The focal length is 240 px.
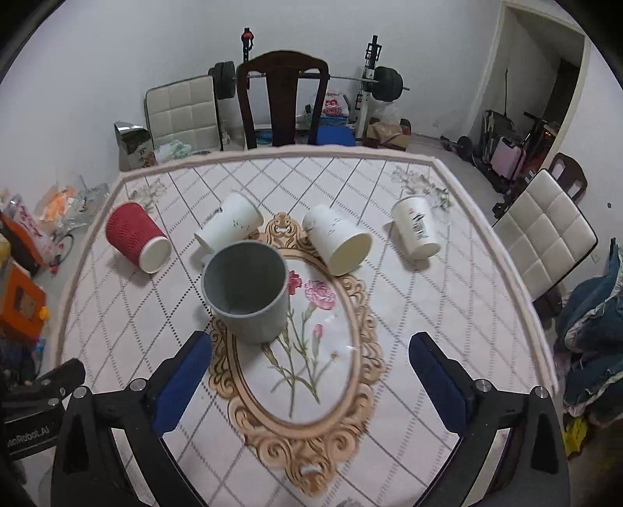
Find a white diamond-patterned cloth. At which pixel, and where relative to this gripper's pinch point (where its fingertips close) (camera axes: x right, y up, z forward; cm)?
(409, 296), offset (14.9, -1.1, 20.8)

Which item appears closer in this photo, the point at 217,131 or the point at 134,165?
the point at 134,165

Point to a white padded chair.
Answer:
(545, 234)

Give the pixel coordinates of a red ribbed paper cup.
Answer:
(136, 242)

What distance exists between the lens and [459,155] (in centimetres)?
232.5

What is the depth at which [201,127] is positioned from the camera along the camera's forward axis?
1042 millimetres

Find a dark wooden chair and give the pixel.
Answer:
(282,101)

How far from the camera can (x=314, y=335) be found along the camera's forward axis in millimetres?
297

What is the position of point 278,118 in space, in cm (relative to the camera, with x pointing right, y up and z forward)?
(-15.1, 70.5, 99.5)

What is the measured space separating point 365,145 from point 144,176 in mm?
1984

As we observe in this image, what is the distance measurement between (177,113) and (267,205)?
1080 mm

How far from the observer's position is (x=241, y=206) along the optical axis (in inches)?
12.98

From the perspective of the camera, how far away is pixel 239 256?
251 millimetres

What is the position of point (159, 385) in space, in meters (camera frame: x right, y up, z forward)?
(-0.057, -0.046, 0.070)

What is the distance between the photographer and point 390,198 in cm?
46.5

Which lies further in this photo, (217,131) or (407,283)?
(217,131)

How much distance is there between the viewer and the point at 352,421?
235mm

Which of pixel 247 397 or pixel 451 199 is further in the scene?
pixel 451 199

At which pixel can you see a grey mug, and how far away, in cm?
[247, 290], 28.5 cm

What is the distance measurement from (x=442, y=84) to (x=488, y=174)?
1166 mm

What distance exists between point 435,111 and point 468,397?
10.030 feet

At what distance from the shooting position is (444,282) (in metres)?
0.355
